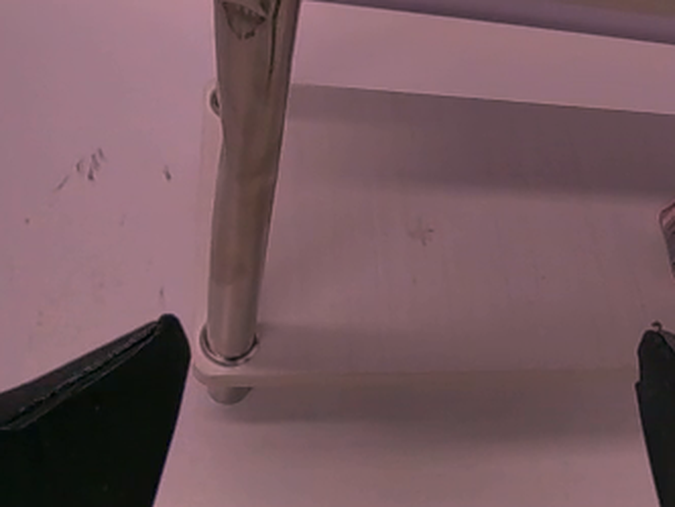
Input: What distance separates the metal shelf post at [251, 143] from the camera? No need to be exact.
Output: Maybe 27 cm.
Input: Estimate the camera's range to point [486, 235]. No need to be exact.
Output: Somewhere near 48 cm.
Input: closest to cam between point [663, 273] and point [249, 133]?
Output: Point [249, 133], I think.
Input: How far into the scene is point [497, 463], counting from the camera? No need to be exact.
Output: 48 cm, roughly.
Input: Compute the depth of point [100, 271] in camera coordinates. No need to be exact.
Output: Its depth is about 51 cm.
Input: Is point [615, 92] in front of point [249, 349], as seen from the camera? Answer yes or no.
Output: No
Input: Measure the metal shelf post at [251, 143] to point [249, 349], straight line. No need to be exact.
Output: I get 18 cm.
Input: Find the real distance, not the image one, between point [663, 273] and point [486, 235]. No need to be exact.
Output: Somewhere around 12 cm.
